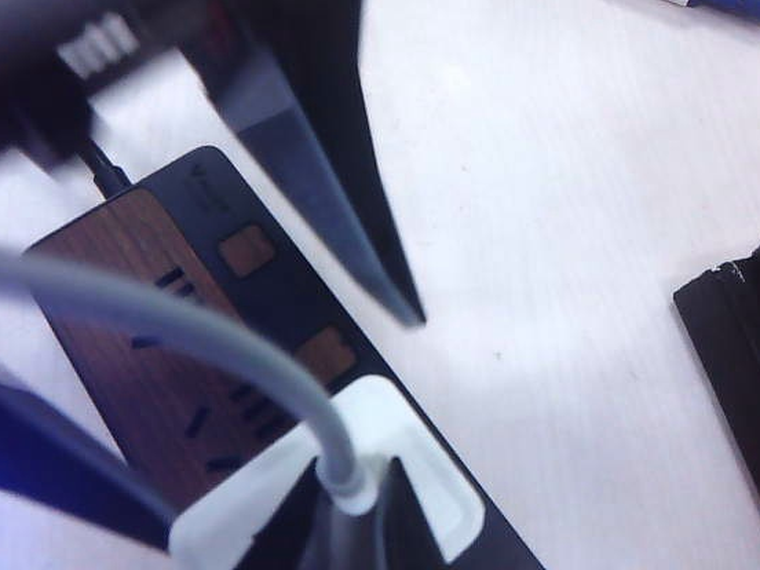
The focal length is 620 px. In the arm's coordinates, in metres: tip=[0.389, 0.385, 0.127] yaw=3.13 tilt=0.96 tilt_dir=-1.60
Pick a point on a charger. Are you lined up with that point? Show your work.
Charger: pixel (379, 474)
Where the gripper would land if lowered vertically: (354, 481)
Error right in the picture ≈ 0.004 m
Error up in the picture ≈ 0.001 m
Picture right, in the arm's axes = (cos(yaw), sin(yaw)) = (cos(3.13), sin(3.13)) = (-1.000, 0.012)
Picture up, in the arm's axes = (-sin(yaw), cos(yaw)) = (-0.012, -1.000)
Move = error right × picture right + error up × picture up = 0.004 × (-1.000, 0.012) + 0.001 × (-0.012, -1.000) = (-0.004, -0.001) m
New position = tip + move = (0.389, 0.385) + (-0.004, -0.001) = (0.385, 0.384) m
Distance to move = √((-0.004)² + (-0.001)²) = 0.004 m
Lined up (within 0.02 m)? 0.004 < 0.02, so yes
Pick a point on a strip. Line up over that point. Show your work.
Strip: pixel (171, 383)
Where the gripper would land if lowered vertically: (354, 481)
Error right in the picture ≈ -0.054 m
Error up in the picture ≈ 0.025 m
Picture right, in the arm's axes = (cos(yaw), sin(yaw)) = (cos(3.13), sin(3.13)) = (-1.000, 0.012)
Picture up, in the arm's axes = (-sin(yaw), cos(yaw)) = (-0.012, -1.000)
Move = error right × picture right + error up × picture up = -0.054 × (-1.000, 0.012) + 0.025 × (-0.012, -1.000) = (0.054, -0.026) m
New position = tip + move = (0.389, 0.385) + (0.054, -0.026) = (0.443, 0.359) m
Distance to move = √(0.054² + (-0.026)²) = 0.060 m
Lined up already (within 0.02 m)? 0.060 ≥ 0.02, so no
